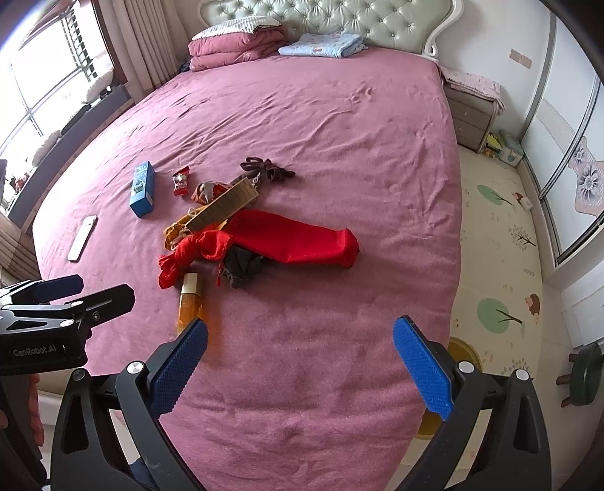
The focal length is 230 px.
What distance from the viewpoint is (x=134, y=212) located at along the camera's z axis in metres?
0.431

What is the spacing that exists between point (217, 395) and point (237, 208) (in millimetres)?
276

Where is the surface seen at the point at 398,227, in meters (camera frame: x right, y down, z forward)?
(0.167, -0.044, 0.368)

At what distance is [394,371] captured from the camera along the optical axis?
261mm

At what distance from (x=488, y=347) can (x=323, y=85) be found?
4.017 feet

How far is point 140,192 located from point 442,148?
74.5cm

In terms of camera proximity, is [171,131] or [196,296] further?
[171,131]

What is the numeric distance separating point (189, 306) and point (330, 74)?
101.5cm

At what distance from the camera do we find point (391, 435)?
212 mm

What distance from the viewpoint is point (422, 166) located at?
436 millimetres

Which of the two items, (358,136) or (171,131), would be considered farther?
(171,131)

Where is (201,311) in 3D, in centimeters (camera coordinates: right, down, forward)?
(-14.9, 8.7, 32.0)

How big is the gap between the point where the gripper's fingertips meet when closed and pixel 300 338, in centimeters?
18.1

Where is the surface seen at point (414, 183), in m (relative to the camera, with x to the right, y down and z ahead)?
(0.230, -0.142, 0.414)

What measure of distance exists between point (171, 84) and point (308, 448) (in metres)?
2.029

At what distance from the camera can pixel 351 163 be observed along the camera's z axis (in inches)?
17.72

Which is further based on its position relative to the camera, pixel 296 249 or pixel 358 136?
pixel 358 136

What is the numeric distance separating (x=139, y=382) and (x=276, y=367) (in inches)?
9.37

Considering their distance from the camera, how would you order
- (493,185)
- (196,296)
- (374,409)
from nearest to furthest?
(374,409)
(196,296)
(493,185)

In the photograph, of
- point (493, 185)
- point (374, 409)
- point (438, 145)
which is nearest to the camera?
point (374, 409)

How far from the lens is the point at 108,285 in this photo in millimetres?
368

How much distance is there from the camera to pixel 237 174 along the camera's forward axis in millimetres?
473

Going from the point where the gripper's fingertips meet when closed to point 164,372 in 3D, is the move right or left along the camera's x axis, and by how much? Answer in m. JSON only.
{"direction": "left", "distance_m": 0.053}

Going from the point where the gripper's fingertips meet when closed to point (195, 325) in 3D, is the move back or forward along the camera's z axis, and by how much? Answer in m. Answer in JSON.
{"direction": "back", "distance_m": 0.028}

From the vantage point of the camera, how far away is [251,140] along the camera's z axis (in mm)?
536

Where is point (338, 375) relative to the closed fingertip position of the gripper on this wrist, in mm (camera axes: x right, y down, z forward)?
(47, 120, 136)

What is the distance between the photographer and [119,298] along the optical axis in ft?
0.346
